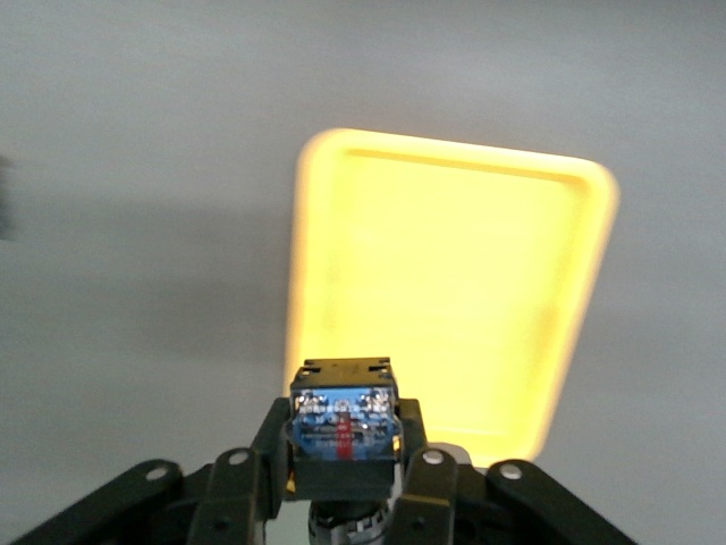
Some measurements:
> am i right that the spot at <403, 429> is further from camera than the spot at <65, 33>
No.
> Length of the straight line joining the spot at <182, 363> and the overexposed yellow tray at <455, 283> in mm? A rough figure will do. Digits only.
298
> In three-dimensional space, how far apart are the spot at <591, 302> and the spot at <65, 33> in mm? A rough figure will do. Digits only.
535
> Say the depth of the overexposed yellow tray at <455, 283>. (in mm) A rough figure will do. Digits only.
432
